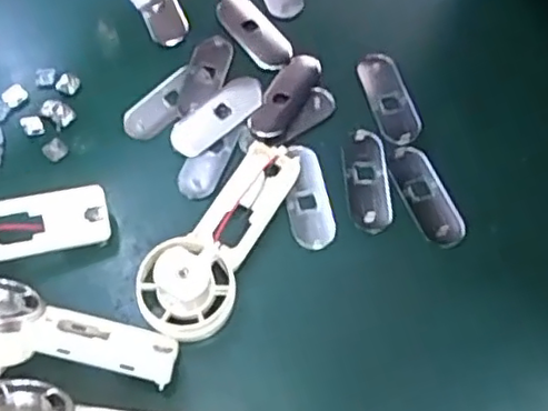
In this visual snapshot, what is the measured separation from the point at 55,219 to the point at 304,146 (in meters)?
0.119

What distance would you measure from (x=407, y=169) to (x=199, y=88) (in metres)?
0.107

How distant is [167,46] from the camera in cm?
34.7

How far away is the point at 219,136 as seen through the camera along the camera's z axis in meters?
0.323

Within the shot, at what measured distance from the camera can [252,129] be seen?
32.5cm

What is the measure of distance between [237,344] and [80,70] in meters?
0.160

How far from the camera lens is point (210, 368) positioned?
0.922 feet

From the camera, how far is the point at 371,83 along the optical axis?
0.338m

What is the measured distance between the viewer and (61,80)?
332mm

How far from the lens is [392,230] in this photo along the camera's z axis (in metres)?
0.305

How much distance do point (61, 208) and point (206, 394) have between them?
0.328ft

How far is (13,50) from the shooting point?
34.2 centimetres

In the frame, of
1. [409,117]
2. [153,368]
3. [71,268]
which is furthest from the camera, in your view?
[409,117]

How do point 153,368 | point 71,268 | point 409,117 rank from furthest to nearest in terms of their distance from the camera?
1. point 409,117
2. point 71,268
3. point 153,368

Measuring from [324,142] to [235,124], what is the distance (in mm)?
43

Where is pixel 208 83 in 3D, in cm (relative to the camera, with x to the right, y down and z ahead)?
(-3.3, -6.0, 33.6)

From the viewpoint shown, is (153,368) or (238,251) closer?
(153,368)

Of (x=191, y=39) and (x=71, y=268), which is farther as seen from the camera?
(x=191, y=39)

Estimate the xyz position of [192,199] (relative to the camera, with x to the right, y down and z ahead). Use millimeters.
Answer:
(-37, -3, 310)

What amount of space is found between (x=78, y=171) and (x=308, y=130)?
11.1cm

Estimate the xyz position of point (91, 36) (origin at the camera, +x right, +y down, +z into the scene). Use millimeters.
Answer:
(-95, -88, 348)

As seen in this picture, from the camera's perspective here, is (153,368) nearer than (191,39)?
Yes

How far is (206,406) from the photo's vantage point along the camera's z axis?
27.6cm
